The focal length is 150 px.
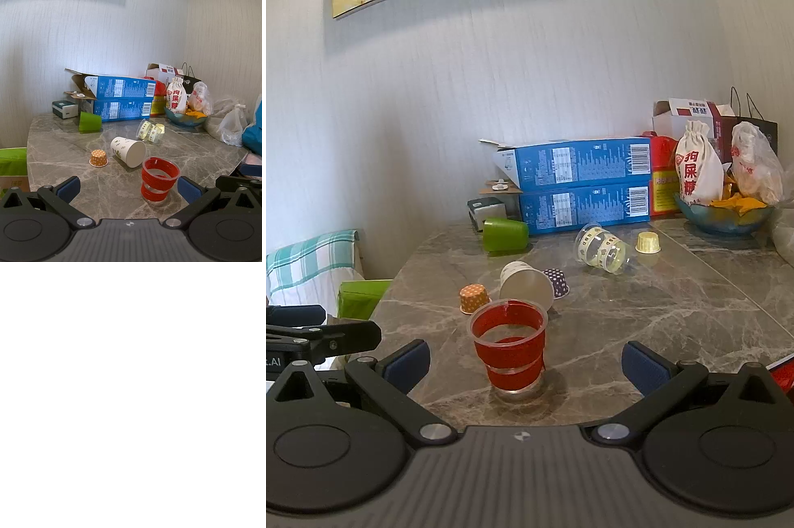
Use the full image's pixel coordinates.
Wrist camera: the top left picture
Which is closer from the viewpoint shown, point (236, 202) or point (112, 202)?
point (236, 202)

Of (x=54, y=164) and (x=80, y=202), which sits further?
(x=54, y=164)

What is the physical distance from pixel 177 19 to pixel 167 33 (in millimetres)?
197

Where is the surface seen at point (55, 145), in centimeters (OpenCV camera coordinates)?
(-23.9, 4.2, 43.4)

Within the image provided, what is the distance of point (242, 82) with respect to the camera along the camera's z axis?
2.519ft

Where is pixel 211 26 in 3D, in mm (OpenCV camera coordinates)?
(618, -823, 830)

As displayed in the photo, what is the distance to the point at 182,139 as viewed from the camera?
589 millimetres

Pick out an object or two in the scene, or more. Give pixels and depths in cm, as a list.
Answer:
- green cup [90,121]: 53.5 cm
- white paper cup [128,150]: 34.9 cm
- marble table [64,153]: 40.1 cm

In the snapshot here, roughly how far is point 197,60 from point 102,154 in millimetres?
1078

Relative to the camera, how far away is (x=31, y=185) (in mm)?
261

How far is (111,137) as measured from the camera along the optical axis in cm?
53.4

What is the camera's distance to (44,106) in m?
0.700

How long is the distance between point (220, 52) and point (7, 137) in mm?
1468

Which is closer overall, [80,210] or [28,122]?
[80,210]

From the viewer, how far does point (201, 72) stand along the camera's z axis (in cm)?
101.6

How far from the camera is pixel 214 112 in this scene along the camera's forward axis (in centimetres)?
71.6

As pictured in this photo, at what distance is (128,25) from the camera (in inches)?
30.62

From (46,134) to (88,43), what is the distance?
0.543 metres
